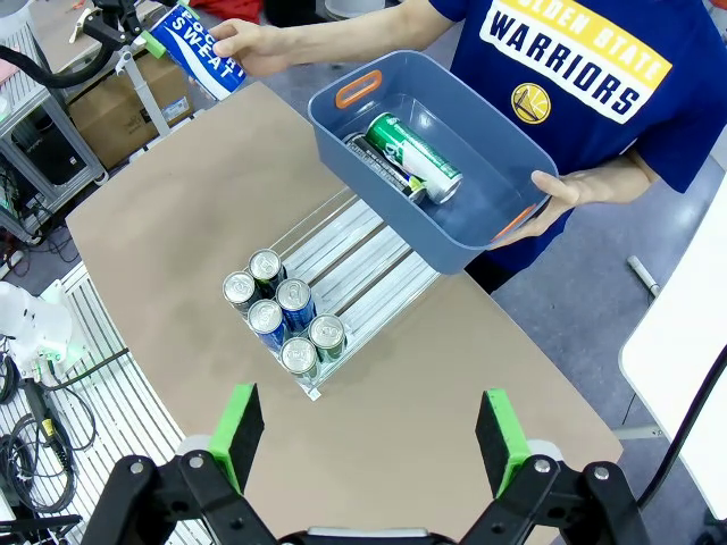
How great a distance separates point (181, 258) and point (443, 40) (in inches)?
89.62

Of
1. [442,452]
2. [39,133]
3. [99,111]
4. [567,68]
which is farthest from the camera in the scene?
[39,133]

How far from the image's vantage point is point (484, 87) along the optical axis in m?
0.570

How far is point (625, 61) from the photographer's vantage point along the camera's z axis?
0.380 meters

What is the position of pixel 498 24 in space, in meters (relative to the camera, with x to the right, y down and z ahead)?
(0.192, -0.368, 0.476)

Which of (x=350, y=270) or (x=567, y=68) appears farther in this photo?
(x=350, y=270)

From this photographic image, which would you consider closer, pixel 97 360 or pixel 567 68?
pixel 567 68

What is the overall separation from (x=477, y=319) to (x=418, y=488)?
32.5cm

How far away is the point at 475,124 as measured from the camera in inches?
20.02

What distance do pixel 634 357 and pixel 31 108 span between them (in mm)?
2139

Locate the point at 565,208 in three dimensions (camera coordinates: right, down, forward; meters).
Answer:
(0.257, -0.096, 0.472)

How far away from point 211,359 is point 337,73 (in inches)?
75.17

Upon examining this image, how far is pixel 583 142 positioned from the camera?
504 millimetres

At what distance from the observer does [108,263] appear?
0.750 metres

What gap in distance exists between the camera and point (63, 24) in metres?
1.171

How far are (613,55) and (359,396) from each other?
25.64 inches

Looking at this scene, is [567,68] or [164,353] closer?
[567,68]

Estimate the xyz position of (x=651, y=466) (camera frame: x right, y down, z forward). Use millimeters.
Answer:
(1362, 858, 1450)

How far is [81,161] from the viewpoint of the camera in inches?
63.27

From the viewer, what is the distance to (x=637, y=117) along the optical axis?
0.427 metres

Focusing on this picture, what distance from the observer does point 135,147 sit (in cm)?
183.8

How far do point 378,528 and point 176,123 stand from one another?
2086 mm

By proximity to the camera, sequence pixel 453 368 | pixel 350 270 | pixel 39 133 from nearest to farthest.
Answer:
pixel 453 368 < pixel 350 270 < pixel 39 133
